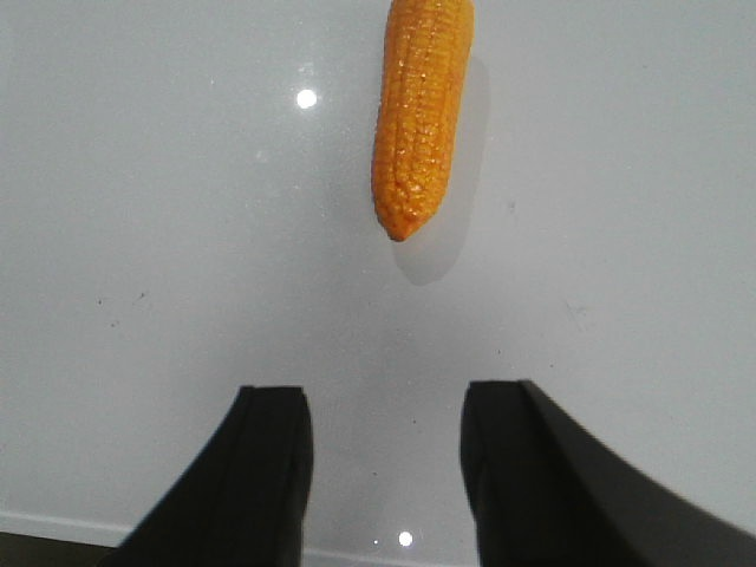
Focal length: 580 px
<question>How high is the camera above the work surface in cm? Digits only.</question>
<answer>29.2</answer>
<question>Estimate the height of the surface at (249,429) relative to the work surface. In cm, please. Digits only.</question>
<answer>19.9</answer>
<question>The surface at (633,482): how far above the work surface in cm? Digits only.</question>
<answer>21.0</answer>
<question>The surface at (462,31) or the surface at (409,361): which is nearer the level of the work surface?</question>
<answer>surface at (409,361)</answer>
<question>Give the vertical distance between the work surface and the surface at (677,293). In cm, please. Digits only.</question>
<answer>0.0</answer>
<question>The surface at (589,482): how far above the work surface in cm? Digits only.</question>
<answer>21.1</answer>
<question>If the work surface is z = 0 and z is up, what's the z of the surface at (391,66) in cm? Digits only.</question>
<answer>3.7</answer>
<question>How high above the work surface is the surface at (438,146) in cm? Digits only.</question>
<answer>3.5</answer>
